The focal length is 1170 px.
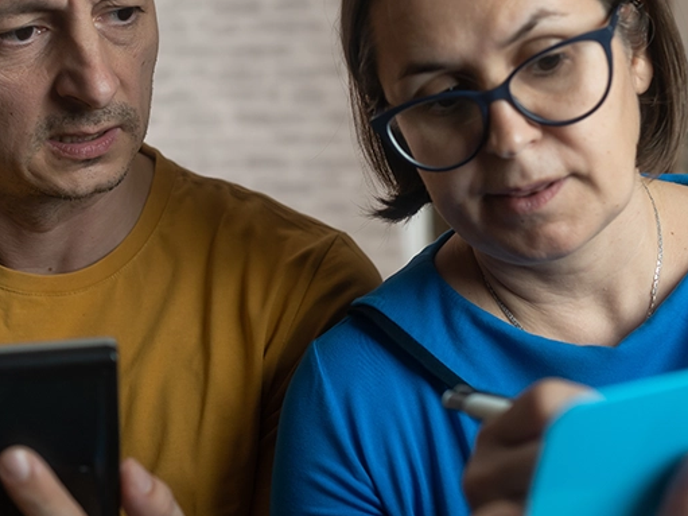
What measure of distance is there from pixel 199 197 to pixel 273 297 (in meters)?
0.21

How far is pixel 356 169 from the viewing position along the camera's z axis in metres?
5.47

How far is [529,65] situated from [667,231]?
297mm

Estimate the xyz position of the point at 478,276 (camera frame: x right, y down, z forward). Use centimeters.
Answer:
(15, 2, 127)

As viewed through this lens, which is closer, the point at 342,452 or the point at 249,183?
the point at 342,452

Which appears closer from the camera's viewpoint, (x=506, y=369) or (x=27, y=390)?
(x=27, y=390)

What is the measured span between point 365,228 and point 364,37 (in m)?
4.10

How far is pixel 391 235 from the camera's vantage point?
17.5 feet

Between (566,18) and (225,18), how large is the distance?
4575mm

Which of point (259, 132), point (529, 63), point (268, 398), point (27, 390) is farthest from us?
point (259, 132)

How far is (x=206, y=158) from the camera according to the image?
551 cm

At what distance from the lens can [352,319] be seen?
124cm

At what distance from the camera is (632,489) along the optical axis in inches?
25.4

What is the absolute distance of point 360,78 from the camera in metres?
1.25

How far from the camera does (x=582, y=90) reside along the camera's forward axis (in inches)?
42.3

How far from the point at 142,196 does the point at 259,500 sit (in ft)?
1.38

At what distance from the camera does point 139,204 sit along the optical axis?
152cm

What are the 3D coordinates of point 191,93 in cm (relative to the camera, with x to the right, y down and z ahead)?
(-72, -77, 549)

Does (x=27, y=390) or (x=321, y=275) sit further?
(x=321, y=275)

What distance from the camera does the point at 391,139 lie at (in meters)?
1.16

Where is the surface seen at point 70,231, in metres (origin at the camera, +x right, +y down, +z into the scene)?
(-0.34, -0.03, 1.45)

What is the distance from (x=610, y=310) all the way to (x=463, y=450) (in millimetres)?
213

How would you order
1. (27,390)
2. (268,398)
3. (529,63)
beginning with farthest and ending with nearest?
(268,398) → (529,63) → (27,390)
